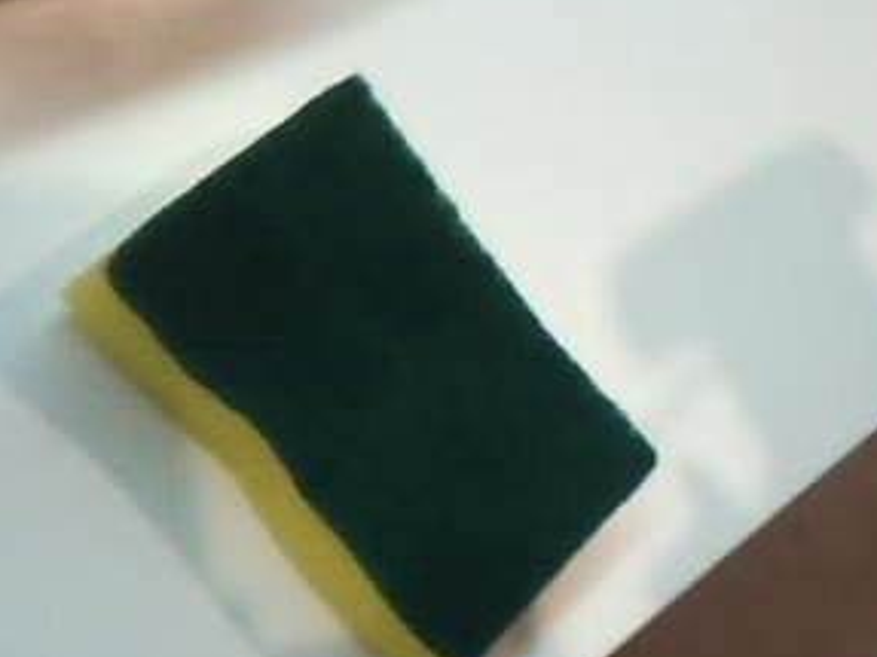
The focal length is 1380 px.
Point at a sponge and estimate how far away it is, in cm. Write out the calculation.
Location: (310, 307)
Endpoints: (203, 181), (534, 594)
Size in pixels = √((534 − 203)² + (594 − 181)²) = 529 px
Physical size ≈ 10.0 cm
Depth = focal length × physical size / size in pixels = 1380 × 10.0 / 529 = 26.1 cm
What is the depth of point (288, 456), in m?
0.26
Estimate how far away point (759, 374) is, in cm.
36.2
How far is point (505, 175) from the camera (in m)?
0.33
